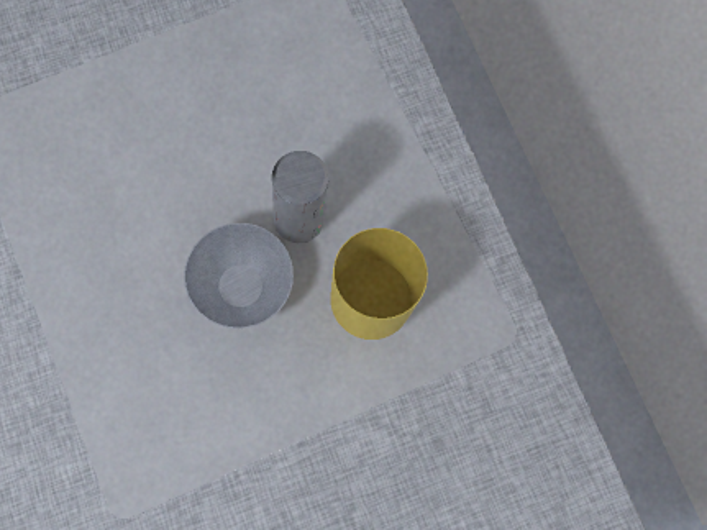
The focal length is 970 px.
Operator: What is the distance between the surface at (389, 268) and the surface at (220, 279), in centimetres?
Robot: 17.4 centimetres
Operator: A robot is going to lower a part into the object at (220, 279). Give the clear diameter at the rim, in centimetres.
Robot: 10.5 centimetres
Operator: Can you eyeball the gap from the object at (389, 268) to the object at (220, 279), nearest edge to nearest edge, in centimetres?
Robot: 3.8 centimetres
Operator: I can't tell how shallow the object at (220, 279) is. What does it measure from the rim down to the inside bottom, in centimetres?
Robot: 4.4 centimetres
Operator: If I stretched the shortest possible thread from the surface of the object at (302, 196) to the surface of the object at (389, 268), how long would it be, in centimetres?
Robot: 4.3 centimetres
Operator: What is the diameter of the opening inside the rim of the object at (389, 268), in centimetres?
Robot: 8.5 centimetres
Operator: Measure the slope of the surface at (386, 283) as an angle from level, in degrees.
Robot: 0 degrees
